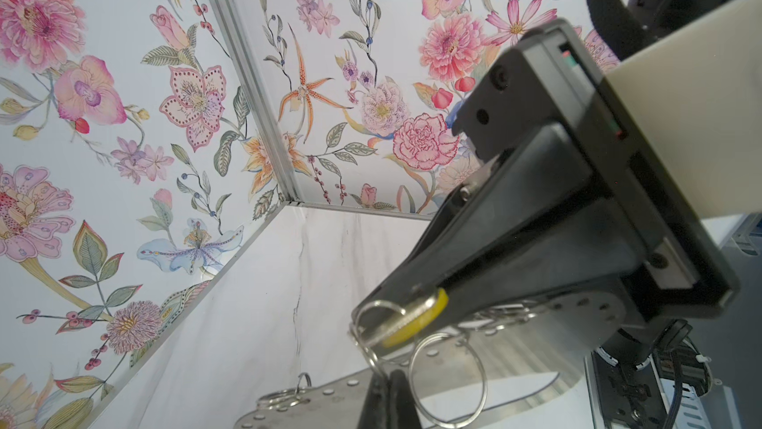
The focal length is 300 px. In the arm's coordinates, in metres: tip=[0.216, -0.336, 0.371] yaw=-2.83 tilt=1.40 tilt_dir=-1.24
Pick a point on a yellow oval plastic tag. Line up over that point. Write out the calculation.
Yellow oval plastic tag: pixel (412, 317)
Going straight down, the gripper lands at: (386, 392)
Gap right in the picture ≈ 0.011 m
Gap up in the picture ≈ 0.004 m
Picture right, in the arm's axes = (cos(yaw), sin(yaw)) = (cos(-2.83), sin(-2.83)) = (-0.952, -0.307)
Picture up, in the arm's axes = (-sin(yaw), cos(yaw)) = (0.307, -0.952)
Move = gap right × picture right + gap up × picture up = 0.011 × (-0.952, -0.307) + 0.004 × (0.307, -0.952) = (-0.009, -0.007) m
New position = tip + move = (0.216, -0.336) + (-0.009, -0.007) = (0.207, -0.343) m
Length of the move = √((-0.009)² + (-0.007)²) = 0.011 m
Lined up before the move (within 0.02 m)? 0.011 < 0.02, so yes
